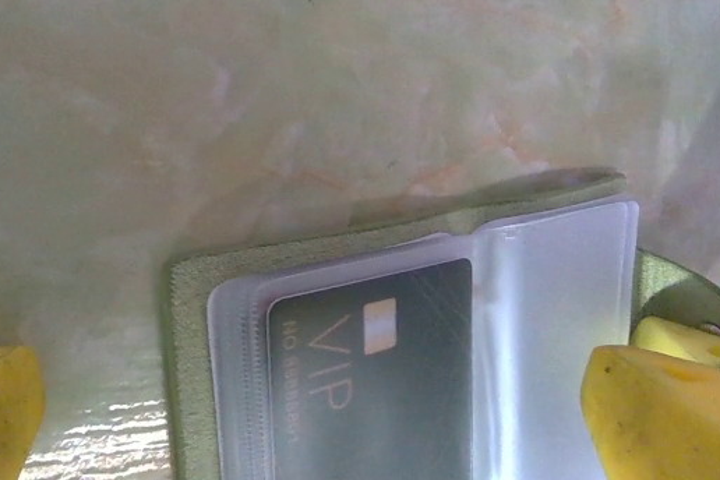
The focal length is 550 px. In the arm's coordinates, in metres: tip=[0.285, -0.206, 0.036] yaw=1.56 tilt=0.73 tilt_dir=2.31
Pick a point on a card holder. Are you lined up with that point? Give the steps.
Card holder: pixel (187, 378)
Where the gripper would land if lowered straight down: (264, 314)
Error right in the image ~ -0.013 m
Error up in the image ~ -0.013 m
Image right, in the arm's axes = (cos(yaw), sin(yaw)) = (cos(1.56), sin(1.56)) = (0.011, 1.000)
Image up, in the arm's axes = (-sin(yaw), cos(yaw)) = (-1.000, 0.011)
Move = error right * image right + error up * image up = -0.013 * (0.011, 1.000) + (-0.013) * (-1.000, 0.011) = (0.013, -0.013) m
Target = tip + move = (0.285, -0.206) + (0.013, -0.013) = (0.298, -0.219) m
Distance to move = sqrt(0.013**2 + (-0.013)**2) = 0.018 m
Lined up (within 0.02 m)? 0.018 < 0.02, so yes
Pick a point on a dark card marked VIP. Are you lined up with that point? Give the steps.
Dark card marked VIP: pixel (380, 392)
Where the gripper would land if lowered straight down: (264, 314)
Error right in the image ~ 0.030 m
Error up in the image ~ -0.023 m
Image right, in the arm's axes = (cos(yaw), sin(yaw)) = (cos(1.56), sin(1.56)) = (0.011, 1.000)
Image up, in the arm's axes = (-sin(yaw), cos(yaw)) = (-1.000, 0.011)
Move = error right * image right + error up * image up = 0.030 * (0.011, 1.000) + (-0.023) * (-1.000, 0.011) = (0.023, 0.030) m
Target = tip + move = (0.285, -0.206) + (0.023, 0.030) = (0.308, -0.176) m
Distance to move = sqrt(0.023**2 + 0.030**2) = 0.038 m
Lined up (within 0.02 m)? 0.038 >= 0.02, so no
